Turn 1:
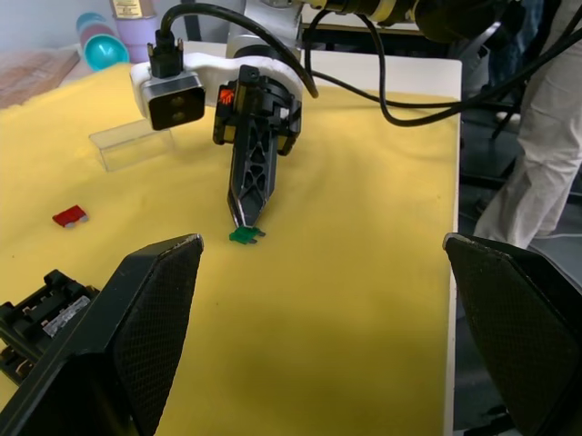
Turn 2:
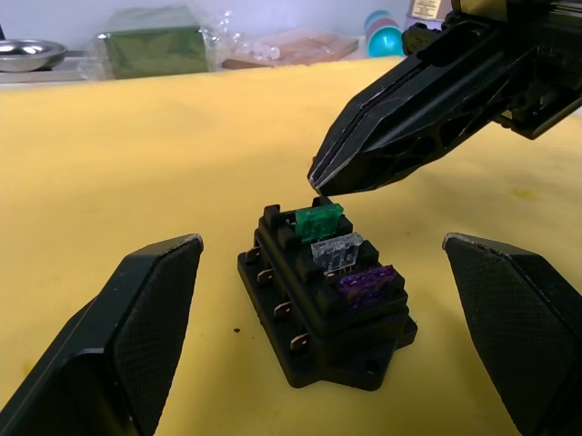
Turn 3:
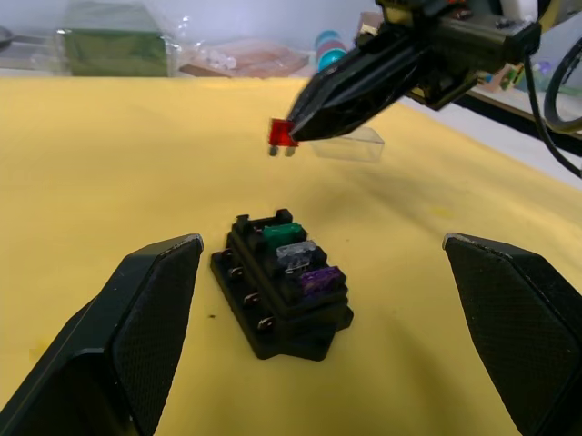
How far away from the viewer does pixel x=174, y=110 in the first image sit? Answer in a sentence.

The depth is 241 millimeters.

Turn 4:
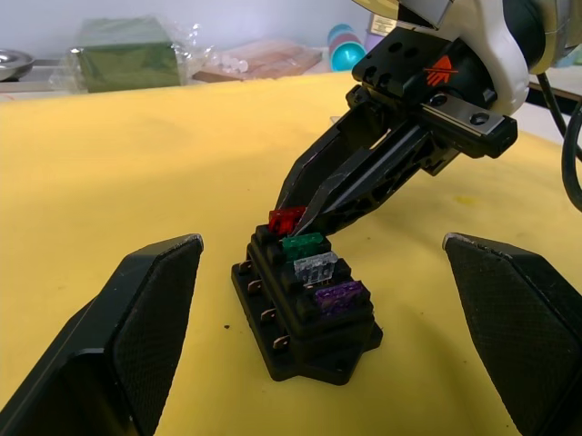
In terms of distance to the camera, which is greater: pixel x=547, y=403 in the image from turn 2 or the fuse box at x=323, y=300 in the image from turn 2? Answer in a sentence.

The fuse box at x=323, y=300 in the image from turn 2 is more distant.

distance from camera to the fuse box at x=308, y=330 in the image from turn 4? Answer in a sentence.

It's 133 millimeters away.

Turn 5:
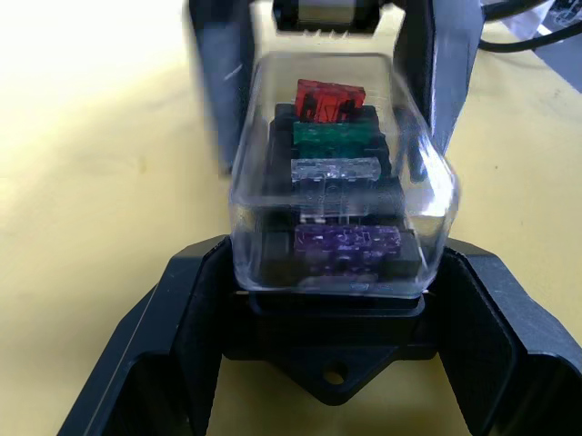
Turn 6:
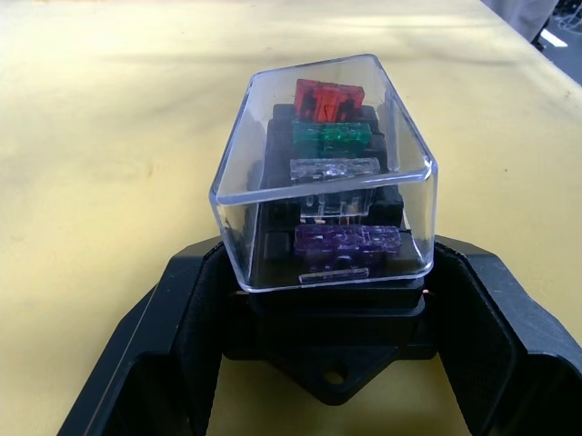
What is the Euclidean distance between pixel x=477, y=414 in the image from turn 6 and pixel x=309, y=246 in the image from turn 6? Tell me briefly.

Close to 43 millimeters.

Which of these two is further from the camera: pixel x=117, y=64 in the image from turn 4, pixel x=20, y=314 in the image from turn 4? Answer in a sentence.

Pixel x=117, y=64 in the image from turn 4 is further away.

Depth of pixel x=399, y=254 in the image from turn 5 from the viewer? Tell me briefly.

70 millimeters.

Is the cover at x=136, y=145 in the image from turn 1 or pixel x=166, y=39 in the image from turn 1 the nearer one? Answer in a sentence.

It looks like pixel x=166, y=39 in the image from turn 1 is nearer.

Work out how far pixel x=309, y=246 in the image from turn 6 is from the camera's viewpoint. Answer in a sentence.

The depth is 70 millimeters.

